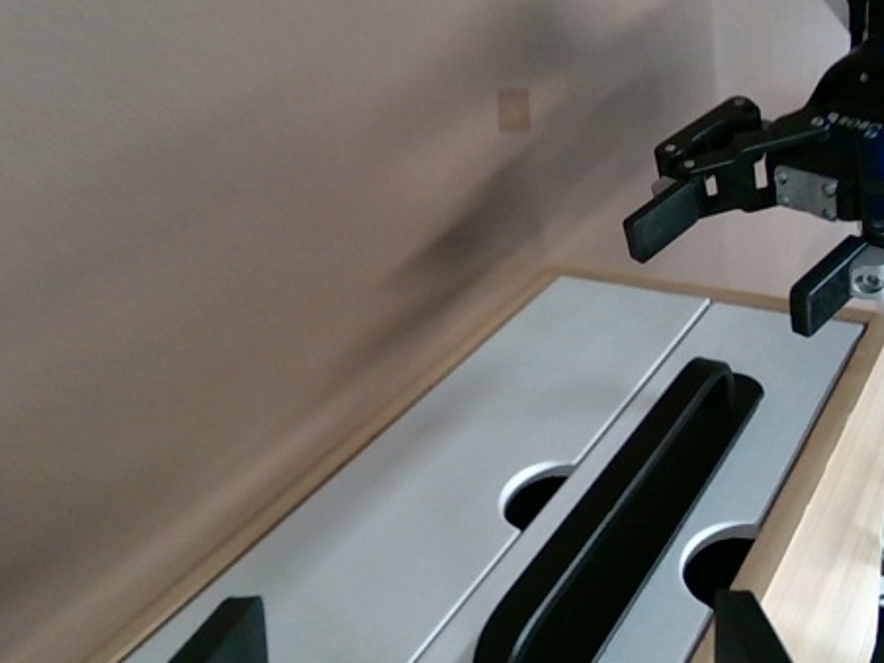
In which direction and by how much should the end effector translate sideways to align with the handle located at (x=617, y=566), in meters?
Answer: The off-center distance of the handle located at (x=617, y=566) from the gripper centerline is 0.036m right.
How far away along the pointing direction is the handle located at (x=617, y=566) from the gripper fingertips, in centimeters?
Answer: Ignoring sideways offset, the handle located at (x=617, y=566) is ahead of the fingertips along the gripper's axis by 9.3cm.
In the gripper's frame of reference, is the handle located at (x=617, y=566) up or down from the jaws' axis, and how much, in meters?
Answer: In the tool frame, the vertical correction needed to align with the handle located at (x=617, y=566) is 0.030m down.
